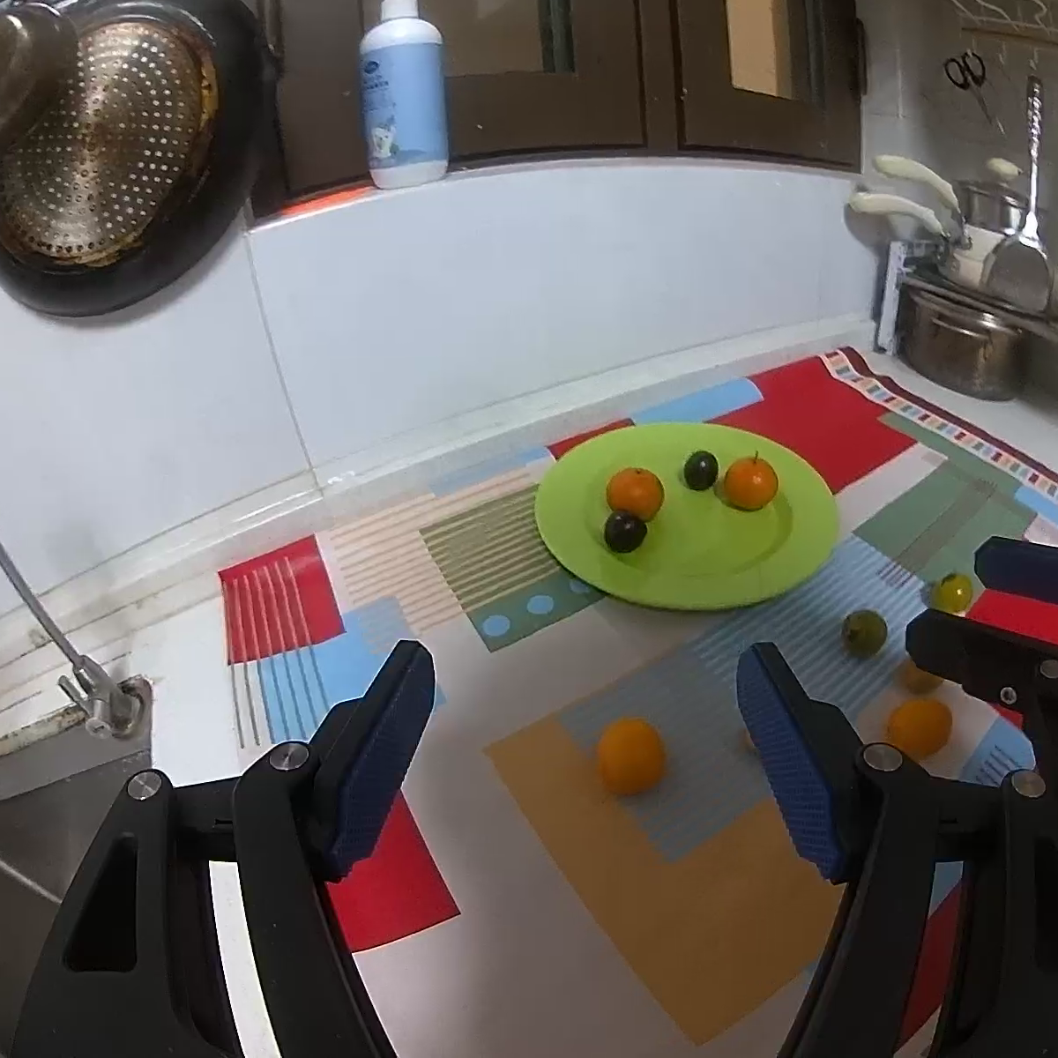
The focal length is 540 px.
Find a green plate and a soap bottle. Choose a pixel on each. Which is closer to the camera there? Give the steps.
Green plate: at (756, 569), depth ~ 33.6 cm
Soap bottle: at (405, 80), depth ~ 26.6 cm
Compare the depths: 26.6 < 33.6
Answer: soap bottle
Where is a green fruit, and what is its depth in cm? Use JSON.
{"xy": [863, 633], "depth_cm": 27.1}
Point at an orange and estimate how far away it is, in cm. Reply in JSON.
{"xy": [632, 756], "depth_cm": 22.2}
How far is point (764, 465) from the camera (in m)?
0.38
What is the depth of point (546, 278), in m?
0.40
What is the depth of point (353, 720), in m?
0.08
